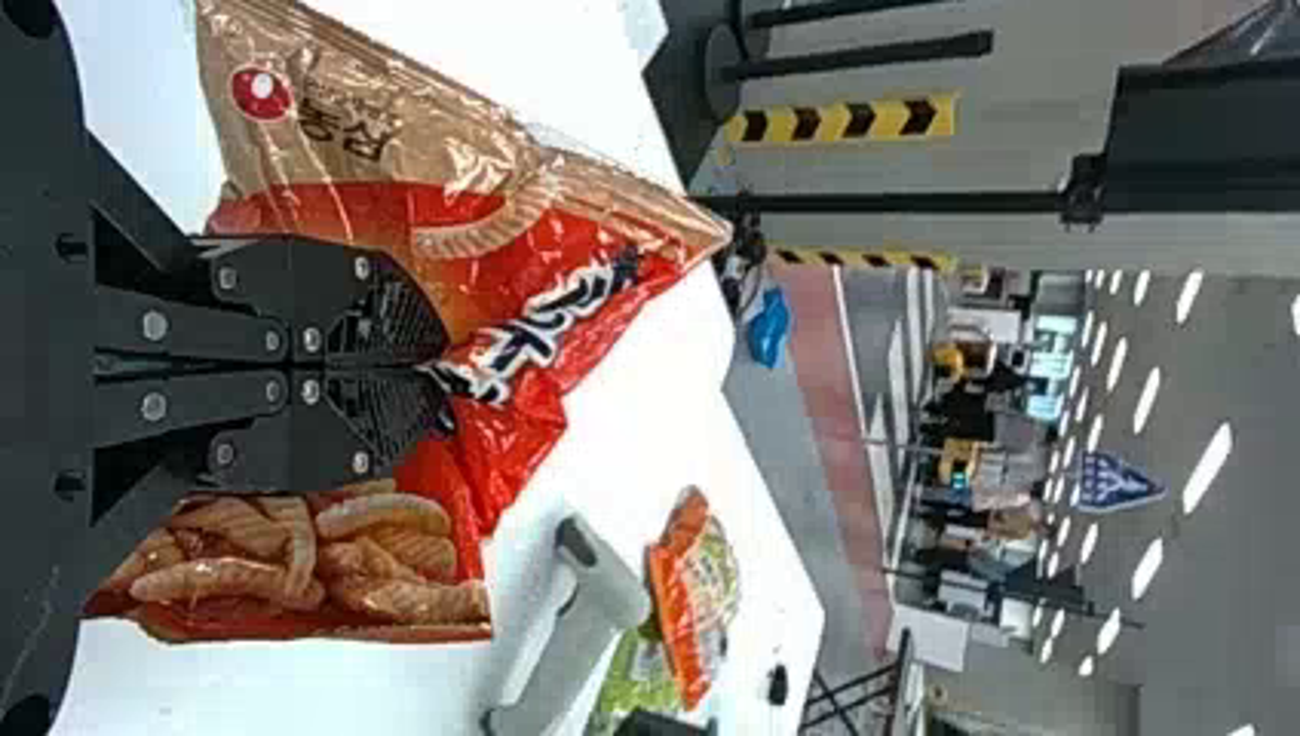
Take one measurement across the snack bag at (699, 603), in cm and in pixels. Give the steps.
Physical span ~ 18.7 cm
Endpoints: (681, 502), (713, 677)
Apparent span = sqrt((713 - 681)**2 + (677 - 502)**2) = 178 px
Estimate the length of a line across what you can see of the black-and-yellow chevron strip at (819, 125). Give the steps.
Physical span ~ 76.6 cm
Endpoints: (727, 133), (953, 114)
Apparent span = sqrt((953 - 727)**2 + (133 - 114)**2) = 227 px
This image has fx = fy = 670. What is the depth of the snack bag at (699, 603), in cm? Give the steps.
Depth = focal length * physical span / apparent span = 670 * 18.7 / 178 = 70.4 cm
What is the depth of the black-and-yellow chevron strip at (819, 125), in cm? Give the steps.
Depth = focal length * physical span / apparent span = 670 * 76.6 / 227 = 226.1 cm
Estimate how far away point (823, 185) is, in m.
2.371
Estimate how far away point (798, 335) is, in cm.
365.8
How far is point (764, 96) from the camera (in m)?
2.482
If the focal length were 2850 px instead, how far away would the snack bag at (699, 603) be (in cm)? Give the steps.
Depth = focal length * physical span / apparent span = 2850 * 18.7 / 178 = 299.4 cm
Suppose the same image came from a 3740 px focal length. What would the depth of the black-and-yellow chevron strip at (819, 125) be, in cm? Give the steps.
Depth = focal length * physical span / apparent span = 3740 * 76.6 / 227 = 1262.0 cm
